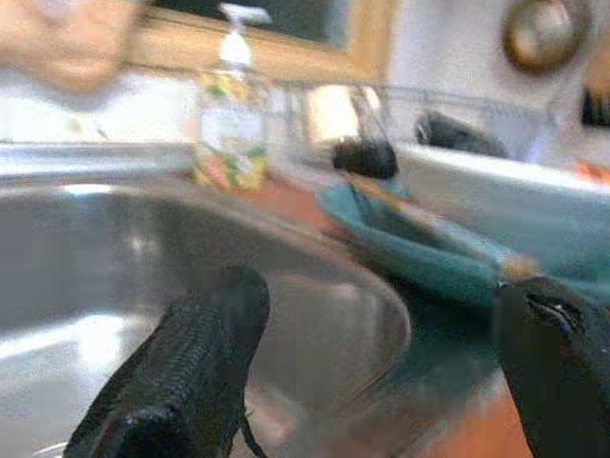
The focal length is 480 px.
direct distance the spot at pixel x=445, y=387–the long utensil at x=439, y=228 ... 4.2 in.
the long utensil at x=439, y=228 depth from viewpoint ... 10.5 in.
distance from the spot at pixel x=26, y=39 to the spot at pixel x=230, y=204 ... 9.7 in.
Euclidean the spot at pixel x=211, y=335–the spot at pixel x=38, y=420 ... 14.9 in.
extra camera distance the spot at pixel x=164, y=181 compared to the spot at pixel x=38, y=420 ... 5.7 in.
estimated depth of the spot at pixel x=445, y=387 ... 7.2 in.
